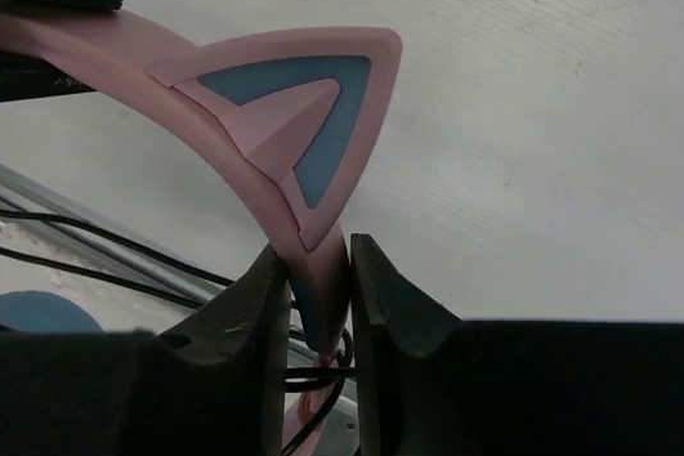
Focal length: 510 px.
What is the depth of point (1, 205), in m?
0.377
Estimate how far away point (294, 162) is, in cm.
10.8
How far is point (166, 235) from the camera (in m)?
0.365
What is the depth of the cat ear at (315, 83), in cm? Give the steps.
Actual span ≈ 3.8 cm
Opposite edges: (240, 151), (377, 28)
Apparent span = sqrt((377 - 240)^2 + (151 - 28)^2) = 184 px
Depth = focal length * actual span / apparent span = 510 * 3.8 / 184 = 10.5 cm
